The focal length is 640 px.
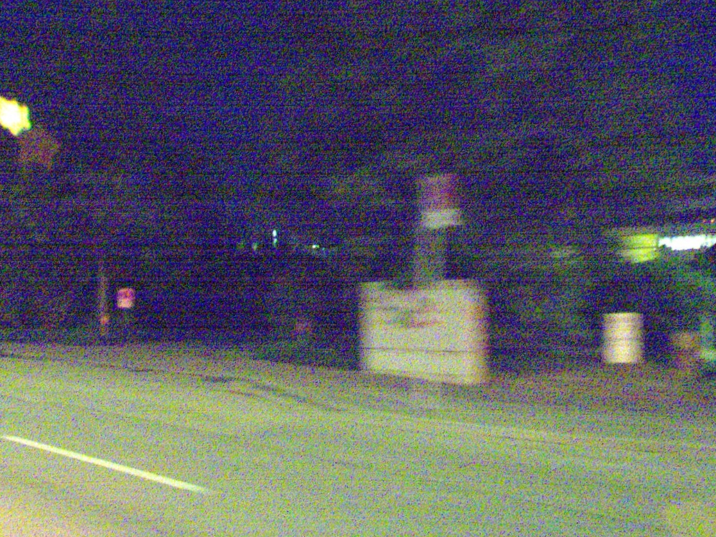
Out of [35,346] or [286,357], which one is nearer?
[286,357]

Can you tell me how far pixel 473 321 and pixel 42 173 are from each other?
12.2 meters

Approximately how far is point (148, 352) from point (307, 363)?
5.41 metres

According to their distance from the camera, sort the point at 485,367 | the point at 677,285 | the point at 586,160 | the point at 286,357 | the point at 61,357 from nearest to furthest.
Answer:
1. the point at 586,160
2. the point at 485,367
3. the point at 286,357
4. the point at 61,357
5. the point at 677,285

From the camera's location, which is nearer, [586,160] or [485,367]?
[586,160]

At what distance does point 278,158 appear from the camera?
14.5 meters

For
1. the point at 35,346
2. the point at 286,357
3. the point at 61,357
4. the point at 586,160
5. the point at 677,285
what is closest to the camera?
the point at 586,160

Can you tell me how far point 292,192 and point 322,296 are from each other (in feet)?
8.52

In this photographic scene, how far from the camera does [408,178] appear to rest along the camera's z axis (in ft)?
38.0

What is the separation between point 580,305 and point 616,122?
3.79m

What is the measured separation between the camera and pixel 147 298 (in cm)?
2736

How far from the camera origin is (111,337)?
18236mm

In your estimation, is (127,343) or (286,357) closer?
(286,357)

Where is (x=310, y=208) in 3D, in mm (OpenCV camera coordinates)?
(-1127, -1341, 14881)

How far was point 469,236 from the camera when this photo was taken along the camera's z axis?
36.0ft

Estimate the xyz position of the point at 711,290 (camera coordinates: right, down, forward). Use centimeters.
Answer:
(1152, 75, 2265)

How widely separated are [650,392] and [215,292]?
22.4m

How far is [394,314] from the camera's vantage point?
11751mm

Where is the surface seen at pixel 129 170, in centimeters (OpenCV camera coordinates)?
(-752, -313, 2043)

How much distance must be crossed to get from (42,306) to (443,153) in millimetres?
15900

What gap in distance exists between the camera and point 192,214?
2063 cm

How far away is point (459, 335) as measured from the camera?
1115 cm

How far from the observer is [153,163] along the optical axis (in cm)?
1843
